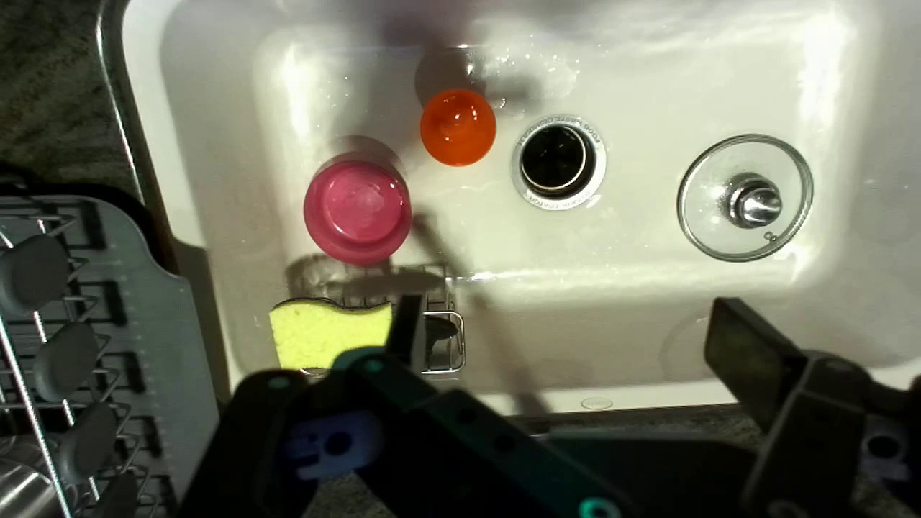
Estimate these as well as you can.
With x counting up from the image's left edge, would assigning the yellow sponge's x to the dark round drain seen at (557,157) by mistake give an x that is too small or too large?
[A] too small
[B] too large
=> A
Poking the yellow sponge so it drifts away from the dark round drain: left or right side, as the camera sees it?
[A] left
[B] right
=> B
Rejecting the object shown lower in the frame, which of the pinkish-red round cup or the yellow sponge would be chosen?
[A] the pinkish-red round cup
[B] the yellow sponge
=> A
